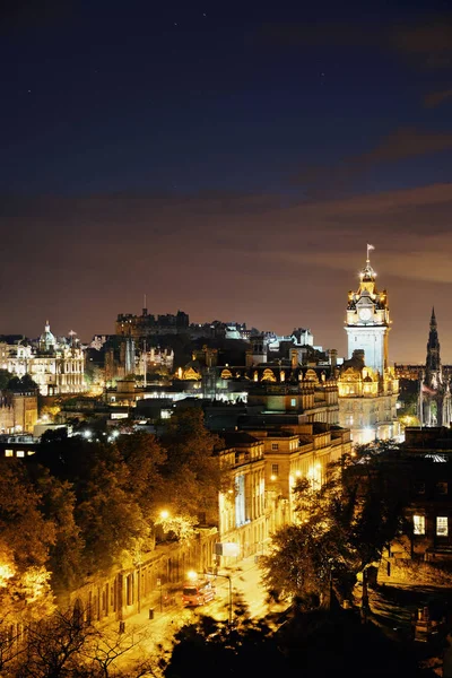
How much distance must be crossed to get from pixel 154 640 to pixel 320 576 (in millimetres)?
11668

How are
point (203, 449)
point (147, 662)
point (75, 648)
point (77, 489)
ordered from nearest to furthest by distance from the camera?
point (75, 648)
point (147, 662)
point (77, 489)
point (203, 449)

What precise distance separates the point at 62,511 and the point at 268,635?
465 inches

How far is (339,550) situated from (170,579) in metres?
10.6

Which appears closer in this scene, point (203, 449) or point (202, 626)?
point (202, 626)

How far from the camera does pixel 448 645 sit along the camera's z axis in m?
56.9

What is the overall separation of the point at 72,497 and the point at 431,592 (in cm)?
2561

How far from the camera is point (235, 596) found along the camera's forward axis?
68125mm

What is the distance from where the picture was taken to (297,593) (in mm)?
65188

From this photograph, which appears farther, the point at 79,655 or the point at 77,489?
the point at 77,489

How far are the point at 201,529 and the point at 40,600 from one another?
23529mm

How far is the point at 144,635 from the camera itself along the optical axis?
5891 cm

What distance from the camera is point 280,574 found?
212 ft

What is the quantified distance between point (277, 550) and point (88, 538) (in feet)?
36.5

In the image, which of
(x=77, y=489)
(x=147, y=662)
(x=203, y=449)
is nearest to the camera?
(x=147, y=662)

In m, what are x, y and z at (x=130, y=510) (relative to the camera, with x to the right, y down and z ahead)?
(-5.01, 8.99, 63.84)

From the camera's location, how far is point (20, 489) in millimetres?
56281

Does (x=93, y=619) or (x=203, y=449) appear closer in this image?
(x=93, y=619)

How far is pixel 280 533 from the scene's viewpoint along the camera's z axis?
223 ft

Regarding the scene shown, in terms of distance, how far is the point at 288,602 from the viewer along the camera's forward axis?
67.4 metres

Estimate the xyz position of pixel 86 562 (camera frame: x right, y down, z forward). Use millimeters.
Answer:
(-6995, 11186, 60969)

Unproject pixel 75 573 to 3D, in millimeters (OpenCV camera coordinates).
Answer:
(-7340, 11409, 59188)

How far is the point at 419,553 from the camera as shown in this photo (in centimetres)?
7794
